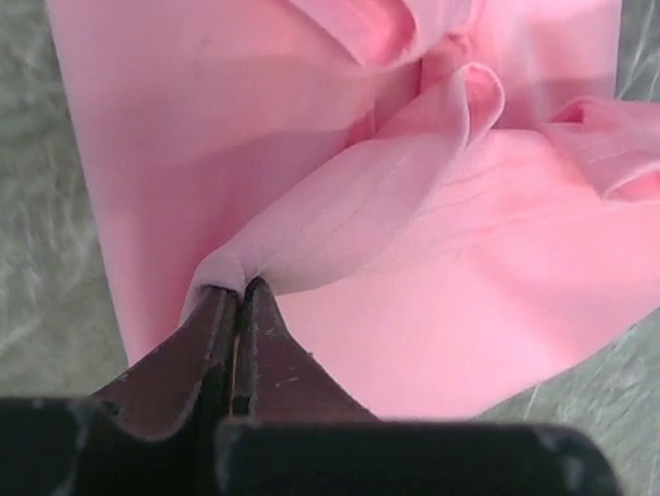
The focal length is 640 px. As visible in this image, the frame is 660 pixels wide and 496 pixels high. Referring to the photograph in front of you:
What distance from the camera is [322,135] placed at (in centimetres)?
22.0

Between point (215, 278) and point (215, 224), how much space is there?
72mm

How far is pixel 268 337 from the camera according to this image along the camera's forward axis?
105 mm

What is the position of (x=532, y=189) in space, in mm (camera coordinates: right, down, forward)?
(70, -20, 229)

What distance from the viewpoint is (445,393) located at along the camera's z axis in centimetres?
27.8

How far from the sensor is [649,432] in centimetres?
46.1

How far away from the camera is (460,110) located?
0.649 feet

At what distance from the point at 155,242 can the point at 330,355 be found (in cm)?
8.0

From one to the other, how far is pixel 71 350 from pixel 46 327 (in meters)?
0.012

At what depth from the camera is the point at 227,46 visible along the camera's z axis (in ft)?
0.640

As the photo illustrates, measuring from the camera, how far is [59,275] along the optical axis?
19.5cm

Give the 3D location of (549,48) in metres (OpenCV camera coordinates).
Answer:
(0.087, -0.080, 0.260)

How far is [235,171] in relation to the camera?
21.1 cm

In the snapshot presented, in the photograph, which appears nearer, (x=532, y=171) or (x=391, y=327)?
(x=532, y=171)

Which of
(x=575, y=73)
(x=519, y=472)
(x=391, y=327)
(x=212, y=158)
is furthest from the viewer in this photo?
(x=575, y=73)

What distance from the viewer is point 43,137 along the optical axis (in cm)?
17.7

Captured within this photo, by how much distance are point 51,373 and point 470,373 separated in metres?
0.166

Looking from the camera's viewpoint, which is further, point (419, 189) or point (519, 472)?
point (419, 189)

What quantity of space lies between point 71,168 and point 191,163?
0.037 metres

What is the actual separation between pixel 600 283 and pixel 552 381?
0.401ft

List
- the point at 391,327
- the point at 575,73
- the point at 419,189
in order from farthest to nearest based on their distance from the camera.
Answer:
the point at 575,73 > the point at 391,327 > the point at 419,189

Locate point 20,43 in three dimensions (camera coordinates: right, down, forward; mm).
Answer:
(-84, -56, 165)

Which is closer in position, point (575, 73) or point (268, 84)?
point (268, 84)
